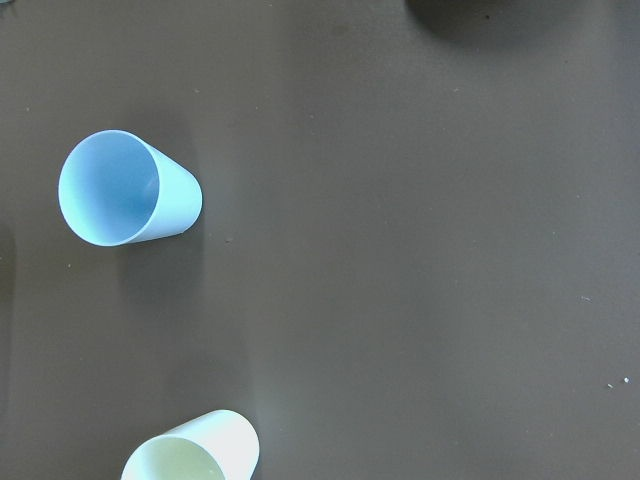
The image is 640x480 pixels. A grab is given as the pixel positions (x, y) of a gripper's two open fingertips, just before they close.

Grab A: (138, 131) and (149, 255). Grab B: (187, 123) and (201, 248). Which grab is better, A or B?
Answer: A

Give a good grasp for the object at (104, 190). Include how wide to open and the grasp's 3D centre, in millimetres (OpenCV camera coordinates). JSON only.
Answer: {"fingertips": [[121, 254], [148, 132]], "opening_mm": 90, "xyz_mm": [-134, -32, 332]}

